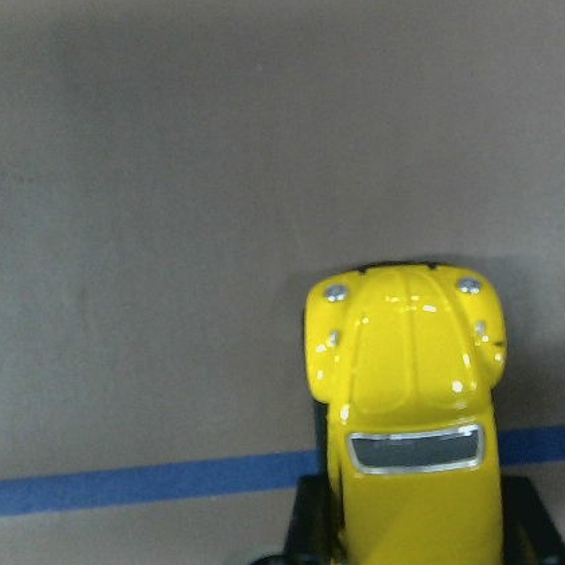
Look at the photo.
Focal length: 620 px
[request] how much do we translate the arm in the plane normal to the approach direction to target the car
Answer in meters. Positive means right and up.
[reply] -0.01, +0.05
